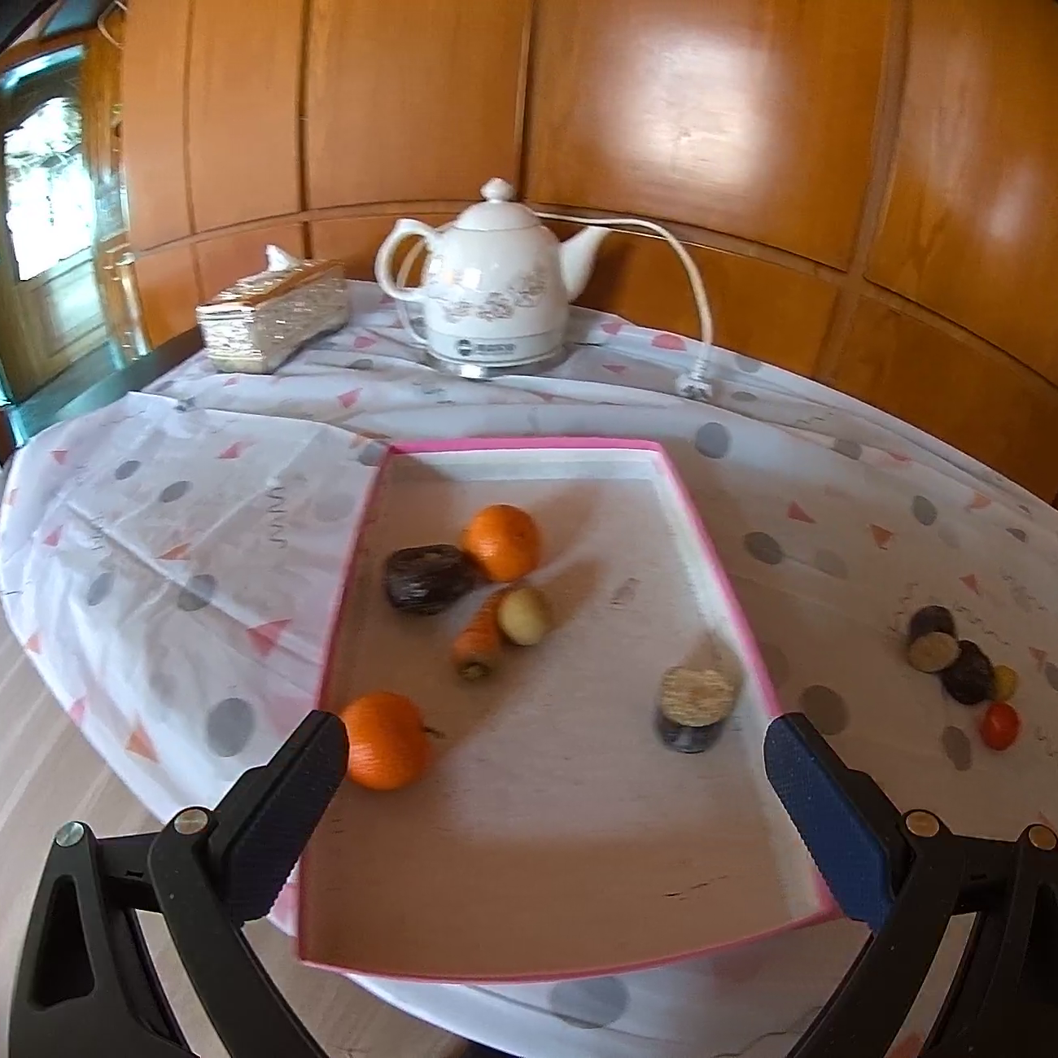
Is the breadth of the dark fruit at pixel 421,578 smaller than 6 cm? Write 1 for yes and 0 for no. 1
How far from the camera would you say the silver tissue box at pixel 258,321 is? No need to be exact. 43 cm
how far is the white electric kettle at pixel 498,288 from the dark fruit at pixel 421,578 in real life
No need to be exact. 31 cm
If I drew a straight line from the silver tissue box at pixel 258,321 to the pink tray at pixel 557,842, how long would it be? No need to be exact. 57 cm
